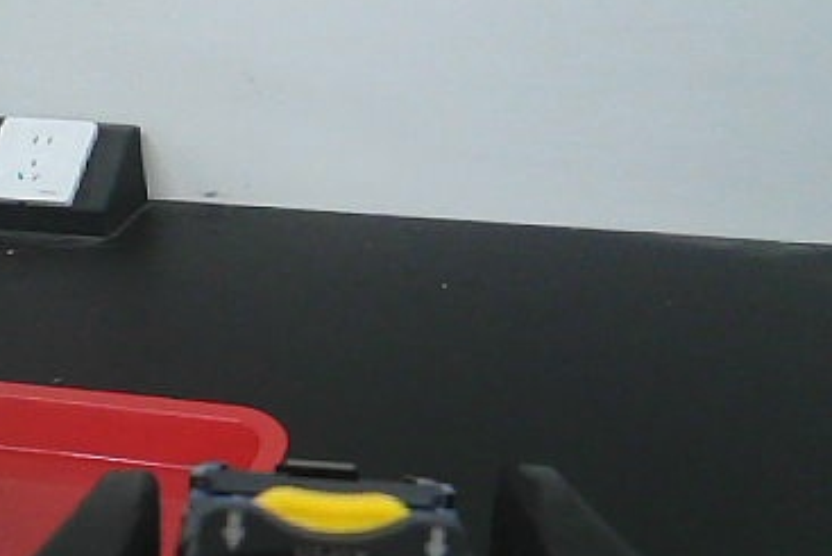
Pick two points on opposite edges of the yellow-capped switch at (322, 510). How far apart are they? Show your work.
True span: about 1.5 cm
Opposite edges: (256, 505), (408, 517)
Span in pixels = sqrt((408 - 256)^2 + (517 - 505)^2) = 152 px
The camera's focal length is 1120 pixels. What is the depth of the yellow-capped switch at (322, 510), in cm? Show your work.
Depth = focal length * true span / span in pixels = 1120 * 1.5 / 152 = 11.1 cm
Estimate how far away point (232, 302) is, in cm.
80.5
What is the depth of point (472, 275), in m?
0.838
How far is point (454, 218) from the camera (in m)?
0.936
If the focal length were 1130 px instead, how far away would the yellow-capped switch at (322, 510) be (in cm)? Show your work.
Depth = focal length * true span / span in pixels = 1130 * 1.5 / 152 = 11.2 cm
